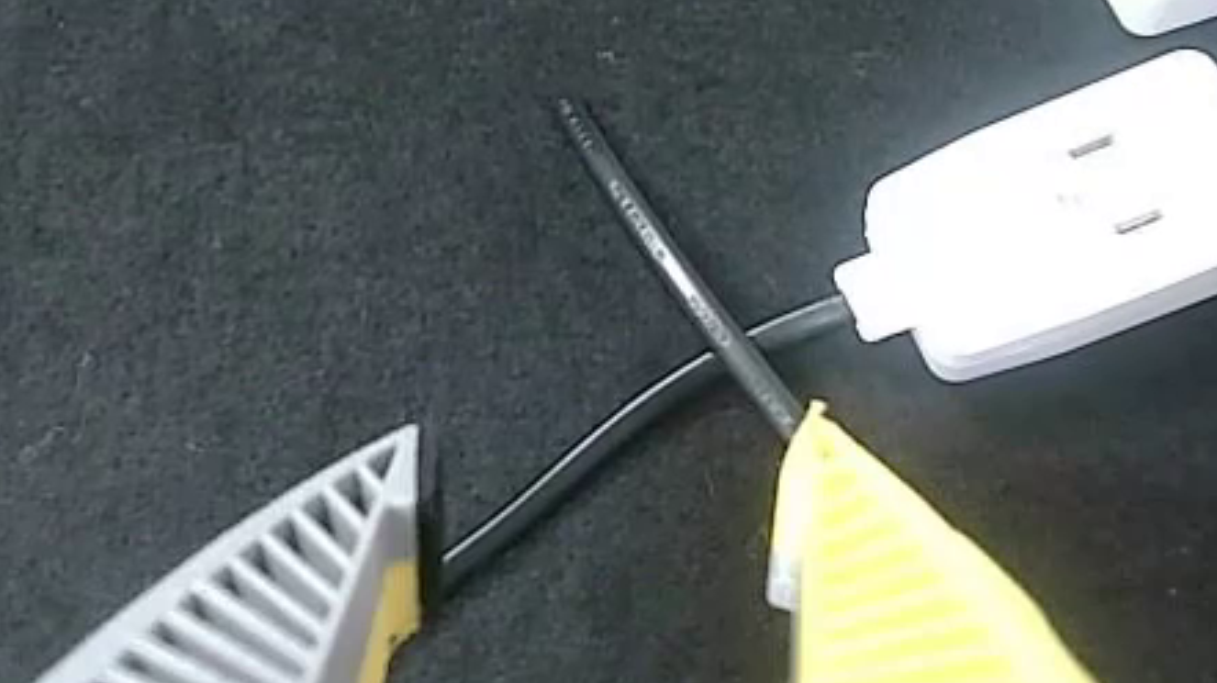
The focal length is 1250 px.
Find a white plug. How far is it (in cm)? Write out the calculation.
Position in the image: (1122, 202)
Endpoints: (1020, 113), (1110, 334)
Size in pixels = √((1110 - 1020)² + (334 - 113)²) = 239 px
Actual size ≈ 3.2 cm
Depth = focal length × actual size / size in pixels = 1250 × 3.2 / 239 = 16.7 cm
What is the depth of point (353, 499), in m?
0.112
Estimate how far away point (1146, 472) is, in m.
0.168
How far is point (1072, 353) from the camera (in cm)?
17.6
